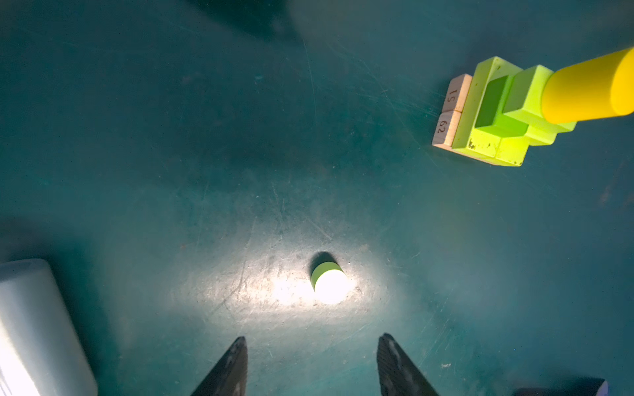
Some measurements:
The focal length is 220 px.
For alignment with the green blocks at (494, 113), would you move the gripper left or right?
Right.
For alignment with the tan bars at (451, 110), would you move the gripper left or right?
Right.
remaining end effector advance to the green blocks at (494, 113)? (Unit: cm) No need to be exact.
Approximately 10 cm.
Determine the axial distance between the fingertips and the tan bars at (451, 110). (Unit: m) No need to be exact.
Approximately 0.13 m.
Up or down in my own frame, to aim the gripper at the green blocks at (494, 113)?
Up.
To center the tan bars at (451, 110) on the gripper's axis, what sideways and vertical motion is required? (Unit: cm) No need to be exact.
Right: 11 cm / up: 8 cm.
